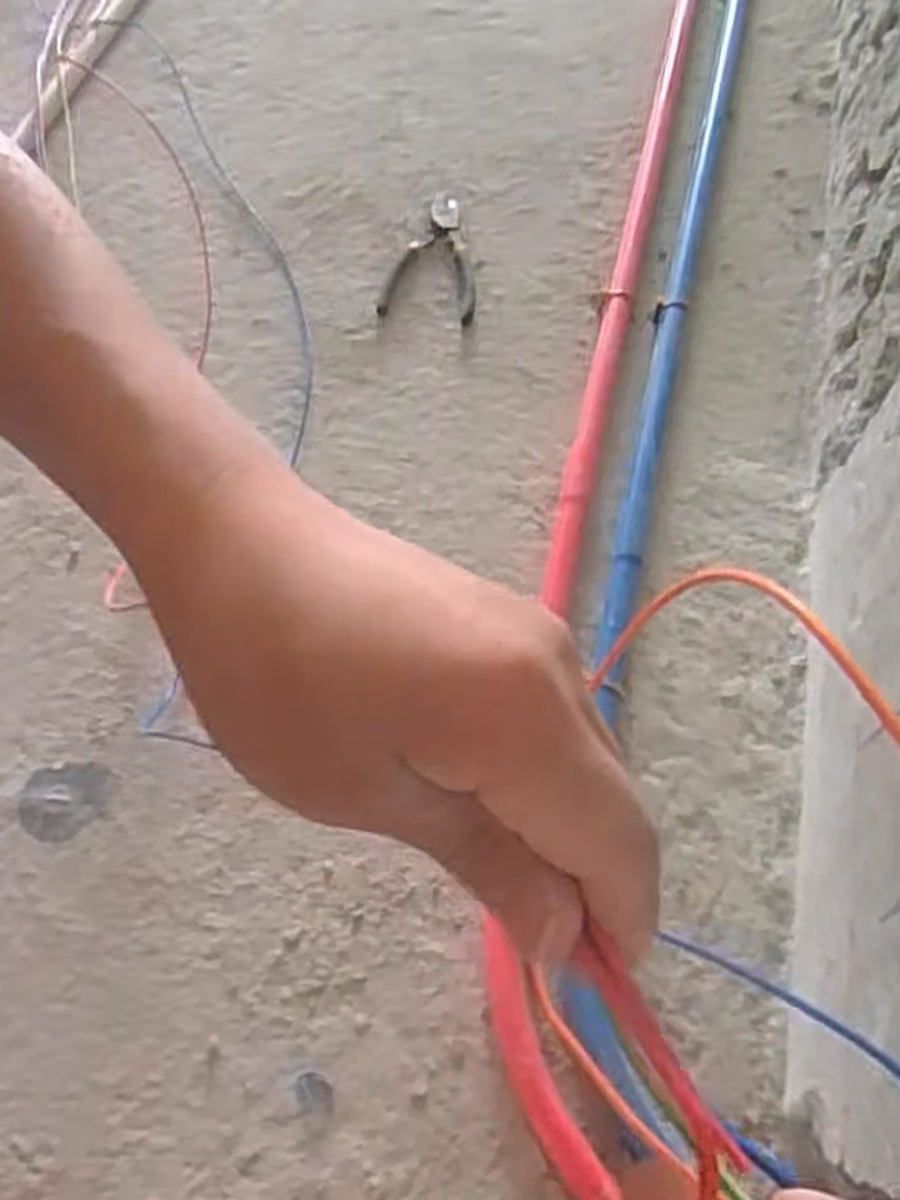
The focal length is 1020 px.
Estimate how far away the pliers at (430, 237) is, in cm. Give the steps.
Edges: (459, 200), (459, 327)
True size parallel to the image plane ≈ 10.9 cm
Size in the image = 327 − 200 = 127 px
Distance = focal length × true size / size in the image = 1020 × 10.9 / 127 = 87.5 cm
